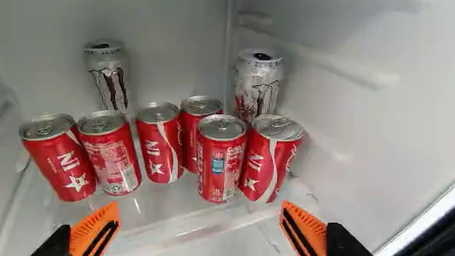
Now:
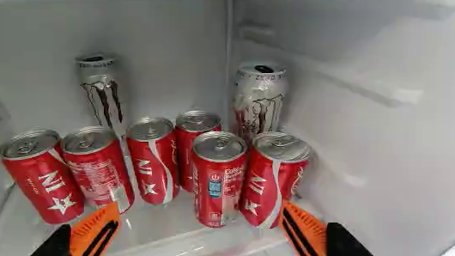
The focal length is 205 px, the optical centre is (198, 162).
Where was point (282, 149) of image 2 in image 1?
[278, 130]
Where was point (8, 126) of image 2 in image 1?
[19, 111]
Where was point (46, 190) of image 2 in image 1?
[64, 169]
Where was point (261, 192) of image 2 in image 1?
[259, 169]
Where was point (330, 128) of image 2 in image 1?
[322, 111]
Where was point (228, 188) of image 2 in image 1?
[230, 165]
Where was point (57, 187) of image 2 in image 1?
[73, 166]
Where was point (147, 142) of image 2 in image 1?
[155, 124]
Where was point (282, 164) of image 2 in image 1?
[278, 142]
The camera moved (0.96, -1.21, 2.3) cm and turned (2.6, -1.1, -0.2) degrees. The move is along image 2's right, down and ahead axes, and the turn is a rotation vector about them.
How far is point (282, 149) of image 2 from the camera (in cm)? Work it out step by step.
Match in image 1: (278, 130)
Lens distortion: small
Without the rotation = (278, 130) rotated by (-2.6, 1.1, 0.2) degrees = (282, 140)
Parallax in y = 140 - 149 = -9 px, too small to triangulate
Depth: about 19.9 cm
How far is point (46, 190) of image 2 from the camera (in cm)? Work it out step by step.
Match in image 1: (64, 169)
Lens distortion: small
Without the rotation = (64, 169) rotated by (-2.6, 1.1, 0.2) degrees = (69, 178)
Parallax in x = 69 - 46 = 23 px
Pixels from centre = 69 - 198 = -129 px
Depth = (focal length * move right - pixels from centre * move ahead) / parallax = (205 * 0.96 - (-129) * 2.3) / 23 = (196.8 - (-296.7)) / 23 = 493.5 / 23 = 21.5 cm
